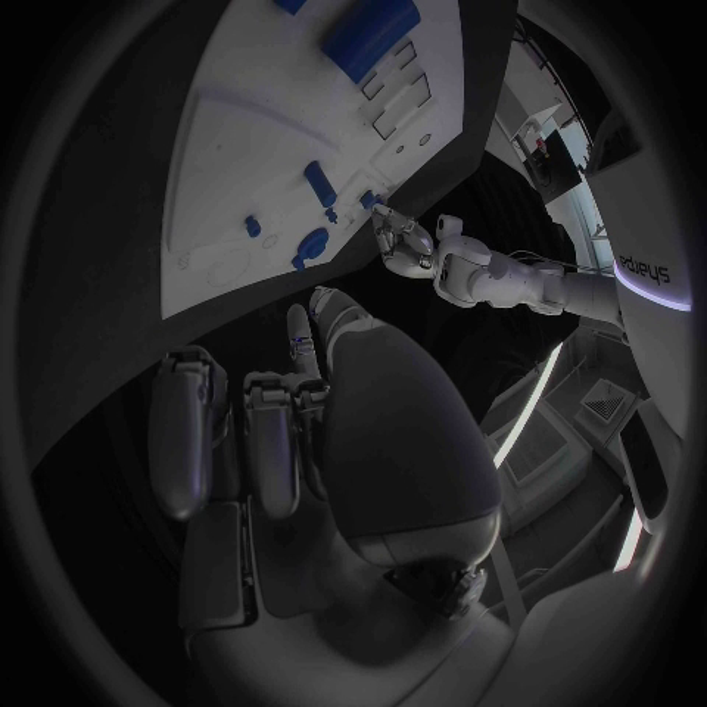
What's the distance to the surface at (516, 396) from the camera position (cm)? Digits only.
201.9
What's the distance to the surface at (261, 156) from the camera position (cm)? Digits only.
11.5
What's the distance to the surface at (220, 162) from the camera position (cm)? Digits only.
9.4
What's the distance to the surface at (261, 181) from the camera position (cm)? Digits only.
13.7
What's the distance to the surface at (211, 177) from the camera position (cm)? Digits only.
9.8
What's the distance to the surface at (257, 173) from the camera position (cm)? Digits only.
12.5
